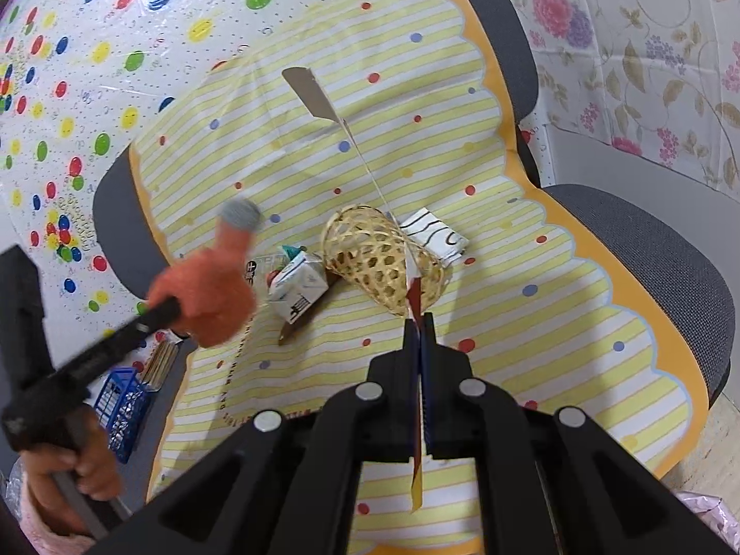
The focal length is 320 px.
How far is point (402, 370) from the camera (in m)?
0.09
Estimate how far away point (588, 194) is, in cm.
34.3
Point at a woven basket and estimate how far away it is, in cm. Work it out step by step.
Location: (363, 246)
Opposite edges: (363, 288), (401, 233)
Apparent size = sqrt((401 - 363)**2 + (288 - 233)**2) = 67 px
Actual size ~ 6.6 cm
Distance = focal length * actual size / apparent size = 320 * 6.6 / 67 = 31.5 cm
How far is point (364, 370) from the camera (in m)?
0.27
